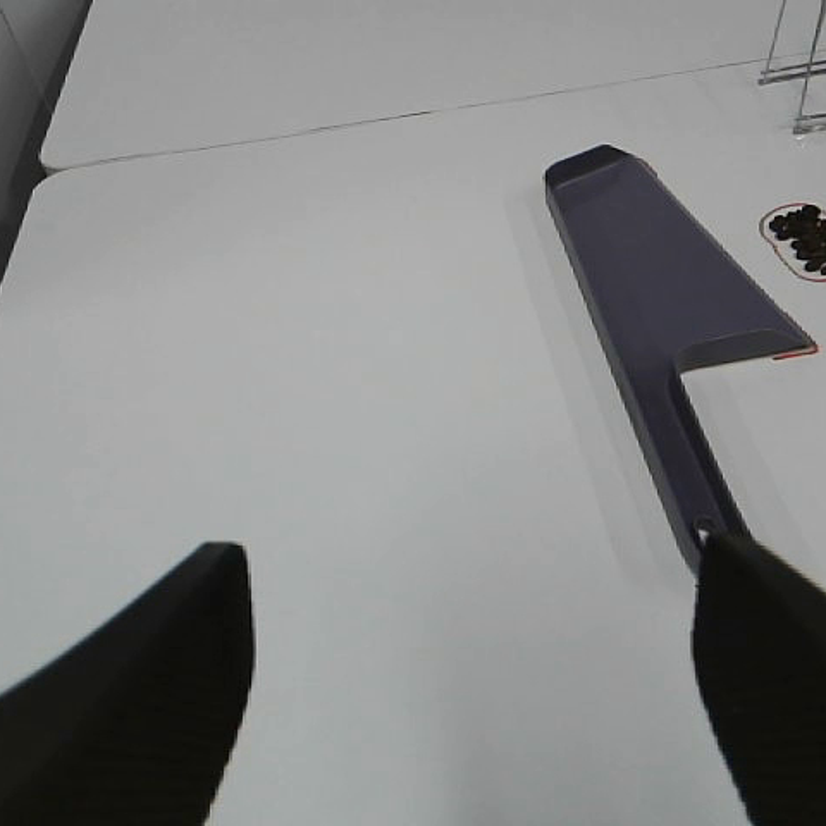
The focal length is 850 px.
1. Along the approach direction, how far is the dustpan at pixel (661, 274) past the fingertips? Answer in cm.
Looks like 40.2 cm.
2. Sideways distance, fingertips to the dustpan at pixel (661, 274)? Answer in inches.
For the dustpan at pixel (661, 274): 4.9 in to the right.
